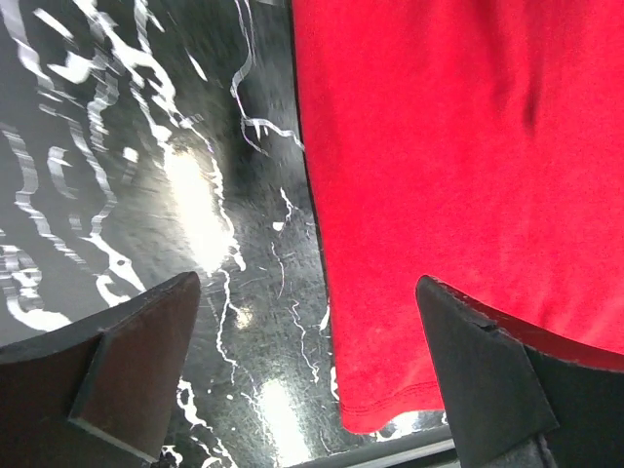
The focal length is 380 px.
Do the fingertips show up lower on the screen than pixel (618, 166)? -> yes
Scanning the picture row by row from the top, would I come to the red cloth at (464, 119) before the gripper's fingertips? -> yes
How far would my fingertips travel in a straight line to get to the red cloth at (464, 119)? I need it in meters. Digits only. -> 0.13
